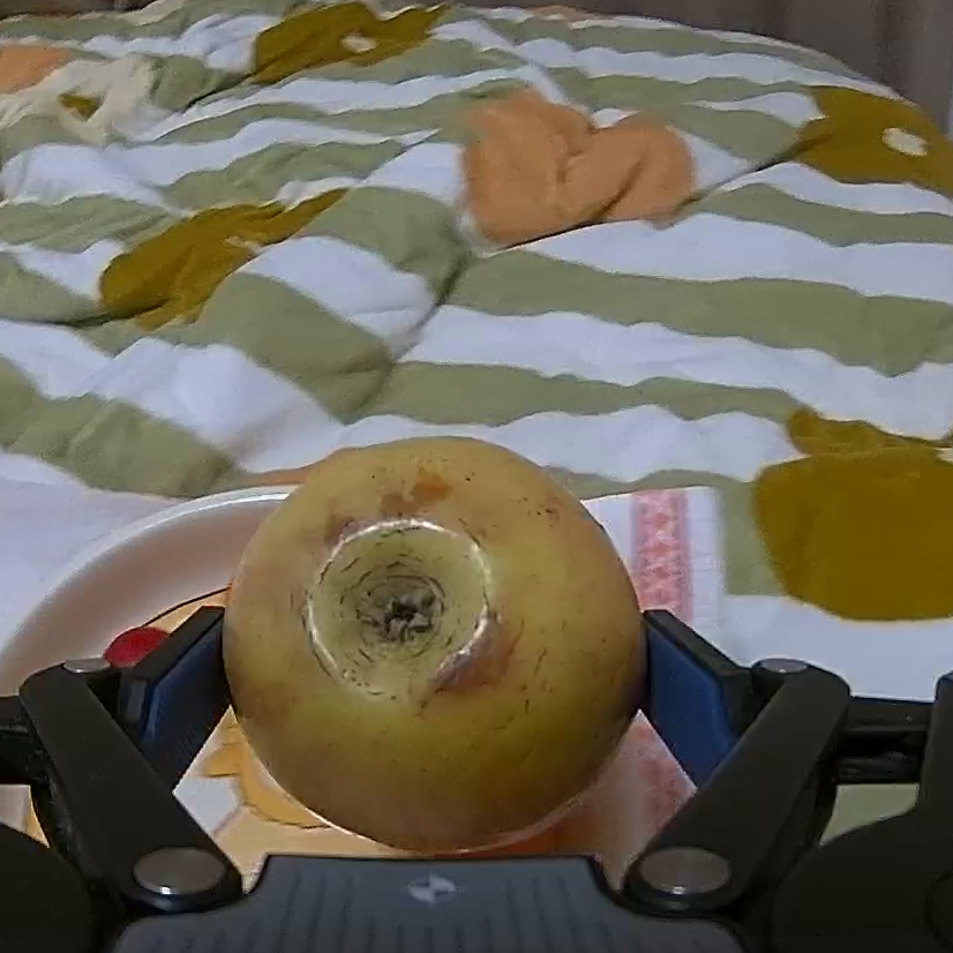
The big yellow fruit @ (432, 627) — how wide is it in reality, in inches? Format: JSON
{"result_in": 2.3}
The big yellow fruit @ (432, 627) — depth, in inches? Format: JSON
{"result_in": 4.2}
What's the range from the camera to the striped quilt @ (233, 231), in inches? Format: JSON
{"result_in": 28.4}
